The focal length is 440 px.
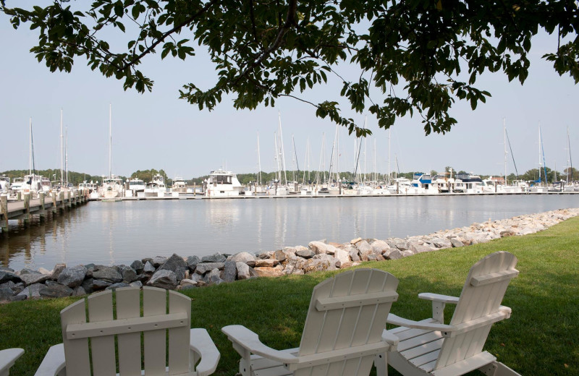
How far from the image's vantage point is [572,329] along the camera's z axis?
4.09m

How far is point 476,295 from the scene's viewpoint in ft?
9.02

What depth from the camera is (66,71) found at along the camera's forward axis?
171 inches

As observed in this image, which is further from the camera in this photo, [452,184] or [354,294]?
[452,184]

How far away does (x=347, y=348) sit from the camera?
95.1 inches

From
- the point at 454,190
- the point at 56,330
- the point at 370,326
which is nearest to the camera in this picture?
the point at 370,326

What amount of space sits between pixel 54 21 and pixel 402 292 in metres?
4.71

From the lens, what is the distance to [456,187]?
254 feet

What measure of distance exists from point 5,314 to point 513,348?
5385mm

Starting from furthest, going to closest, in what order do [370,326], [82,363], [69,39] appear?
[69,39], [370,326], [82,363]

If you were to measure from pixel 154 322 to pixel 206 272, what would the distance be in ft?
22.4

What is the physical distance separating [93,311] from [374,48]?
113 inches

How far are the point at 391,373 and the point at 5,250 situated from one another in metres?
16.7

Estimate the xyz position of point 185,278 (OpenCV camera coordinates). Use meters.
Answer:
(-2.05, 1.78, 8.59)

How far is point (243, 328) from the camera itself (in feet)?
8.83

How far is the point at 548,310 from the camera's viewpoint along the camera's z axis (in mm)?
4637

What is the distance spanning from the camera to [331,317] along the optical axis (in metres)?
2.29

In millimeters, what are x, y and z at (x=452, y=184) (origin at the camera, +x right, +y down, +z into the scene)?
(29050, -580, 77438)

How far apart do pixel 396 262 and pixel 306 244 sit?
8377mm

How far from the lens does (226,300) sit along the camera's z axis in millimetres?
5480

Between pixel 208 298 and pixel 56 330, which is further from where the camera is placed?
pixel 208 298

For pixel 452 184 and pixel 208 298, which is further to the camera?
pixel 452 184

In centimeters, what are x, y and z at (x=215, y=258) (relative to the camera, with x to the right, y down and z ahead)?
(-175, 167, 1027)
